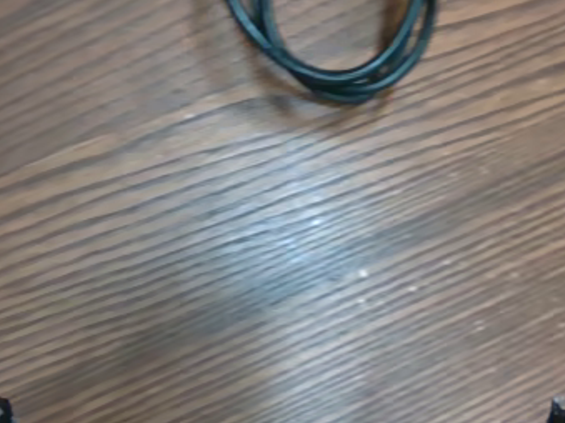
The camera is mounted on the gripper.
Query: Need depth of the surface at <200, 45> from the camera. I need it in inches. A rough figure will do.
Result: Roughly 8 in.
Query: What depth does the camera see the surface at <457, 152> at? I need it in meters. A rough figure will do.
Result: 0.22 m from the camera.
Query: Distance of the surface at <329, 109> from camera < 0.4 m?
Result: Yes.
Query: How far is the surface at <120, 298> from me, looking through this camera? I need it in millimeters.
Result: The depth is 190 mm.
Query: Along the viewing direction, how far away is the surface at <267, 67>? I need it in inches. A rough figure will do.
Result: The camera is 8 in from the surface at <267, 67>.
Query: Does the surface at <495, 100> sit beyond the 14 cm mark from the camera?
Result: Yes.
